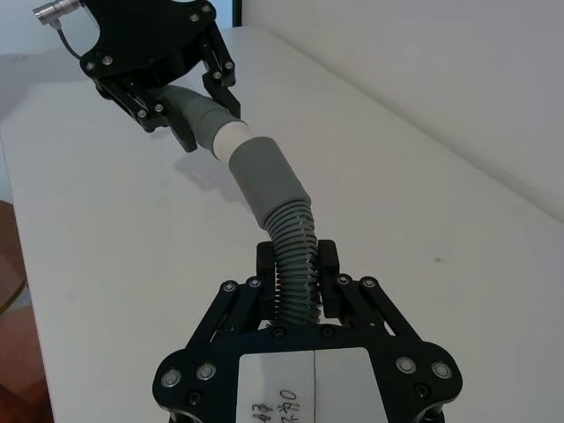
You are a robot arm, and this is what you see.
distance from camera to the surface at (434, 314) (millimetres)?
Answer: It's about 298 mm away.
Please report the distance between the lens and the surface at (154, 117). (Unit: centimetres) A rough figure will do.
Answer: The depth is 19 cm.
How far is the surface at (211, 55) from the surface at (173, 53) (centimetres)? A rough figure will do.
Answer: ~2 cm
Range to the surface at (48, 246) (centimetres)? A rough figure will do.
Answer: Maybe 32 cm.
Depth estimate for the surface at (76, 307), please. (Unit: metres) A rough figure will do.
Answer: It's about 0.28 m away.
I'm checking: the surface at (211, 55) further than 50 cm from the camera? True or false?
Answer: False.
